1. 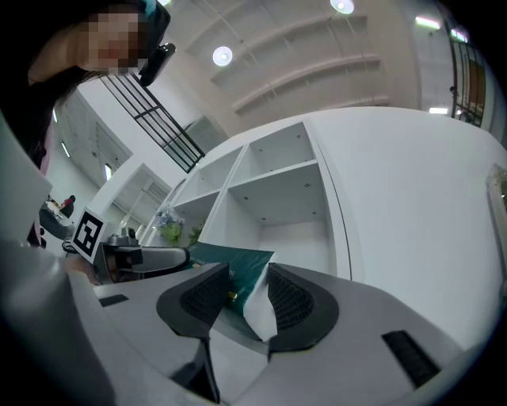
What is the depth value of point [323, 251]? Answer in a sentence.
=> From where the picture was taken, point [323, 251] is about 12.9 inches away.
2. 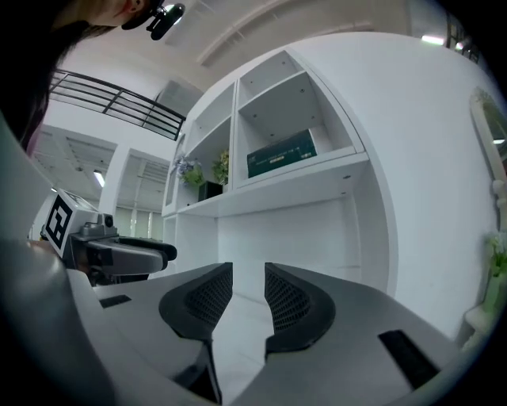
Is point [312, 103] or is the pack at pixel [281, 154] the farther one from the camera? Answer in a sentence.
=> Checking point [312, 103] against the pack at pixel [281, 154], the farther from the camera turns out to be point [312, 103].
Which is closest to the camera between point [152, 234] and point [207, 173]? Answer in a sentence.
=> Point [152, 234] and point [207, 173] differ in depth, and the closer of them is point [207, 173].
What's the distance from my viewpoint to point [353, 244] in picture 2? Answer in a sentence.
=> The z-distance from the camera to point [353, 244] in picture 2 is 11.6 inches.
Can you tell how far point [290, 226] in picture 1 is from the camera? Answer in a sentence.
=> From the lens, point [290, 226] in picture 1 is about 17.4 inches away.
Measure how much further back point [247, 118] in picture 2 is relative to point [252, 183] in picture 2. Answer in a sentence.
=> Measured from the camera, point [247, 118] in picture 2 sits behind point [252, 183] in picture 2 by 5.3 inches.
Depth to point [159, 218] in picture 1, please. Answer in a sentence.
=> Measured from the camera, point [159, 218] in picture 1 is 18.2 inches away.
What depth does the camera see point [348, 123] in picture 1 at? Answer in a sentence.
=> From where the picture was taken, point [348, 123] in picture 1 is about 24.7 inches away.
